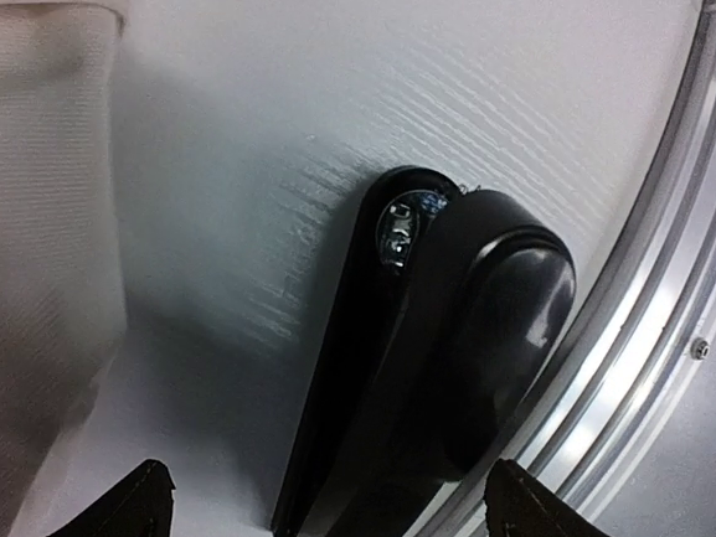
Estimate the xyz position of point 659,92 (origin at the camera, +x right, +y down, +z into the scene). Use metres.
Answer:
(0.142, -0.082, 0.152)

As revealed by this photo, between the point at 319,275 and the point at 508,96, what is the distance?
0.09 m

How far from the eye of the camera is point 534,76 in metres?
0.14

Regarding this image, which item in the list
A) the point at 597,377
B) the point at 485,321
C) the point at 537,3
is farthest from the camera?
the point at 597,377

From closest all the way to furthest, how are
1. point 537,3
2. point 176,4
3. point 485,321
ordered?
point 485,321 < point 176,4 < point 537,3

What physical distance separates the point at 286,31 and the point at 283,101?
2.3 cm

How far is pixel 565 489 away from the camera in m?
0.17

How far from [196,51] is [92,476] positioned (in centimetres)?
16.0

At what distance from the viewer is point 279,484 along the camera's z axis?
147mm

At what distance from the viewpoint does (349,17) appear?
11.8 cm

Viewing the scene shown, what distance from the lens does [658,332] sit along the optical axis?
0.16m

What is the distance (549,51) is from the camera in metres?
0.14

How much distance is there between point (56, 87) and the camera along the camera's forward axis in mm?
96

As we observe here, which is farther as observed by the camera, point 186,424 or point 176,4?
point 186,424

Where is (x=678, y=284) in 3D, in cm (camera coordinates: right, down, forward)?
(15.1, 0.7, 16.0)

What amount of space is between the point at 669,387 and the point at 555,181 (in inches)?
5.07

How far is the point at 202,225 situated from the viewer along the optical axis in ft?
0.40

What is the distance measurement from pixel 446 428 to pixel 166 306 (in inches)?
3.59

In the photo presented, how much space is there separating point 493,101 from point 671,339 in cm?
14.3

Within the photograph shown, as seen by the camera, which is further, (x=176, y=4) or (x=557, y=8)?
(x=557, y=8)

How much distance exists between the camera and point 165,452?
0.13 metres

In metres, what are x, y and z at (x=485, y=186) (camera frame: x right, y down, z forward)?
(0.044, -0.028, 0.140)

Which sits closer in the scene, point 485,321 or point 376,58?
point 485,321
